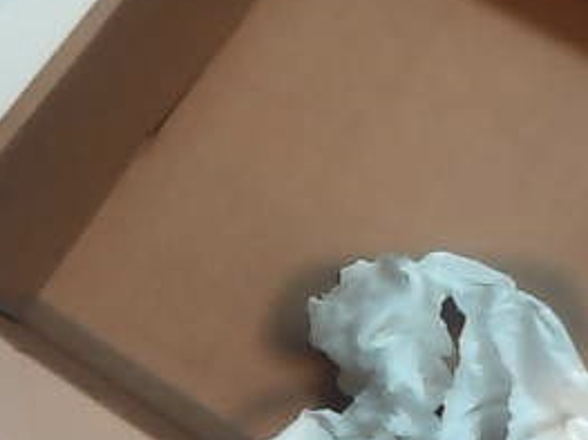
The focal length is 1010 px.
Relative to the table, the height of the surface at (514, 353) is 4 cm.
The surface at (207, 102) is 0 cm above the table.
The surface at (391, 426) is 5 cm above the table.
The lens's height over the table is 29 cm.
